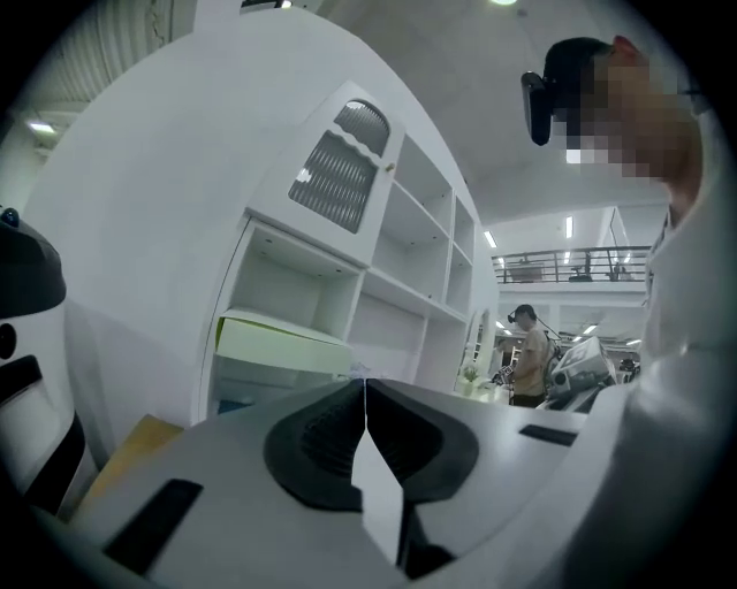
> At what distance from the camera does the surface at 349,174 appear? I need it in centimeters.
38.5 centimetres or so.
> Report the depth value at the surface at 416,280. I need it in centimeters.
Approximately 77.2 centimetres.
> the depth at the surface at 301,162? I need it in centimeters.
Close to 30.9 centimetres.
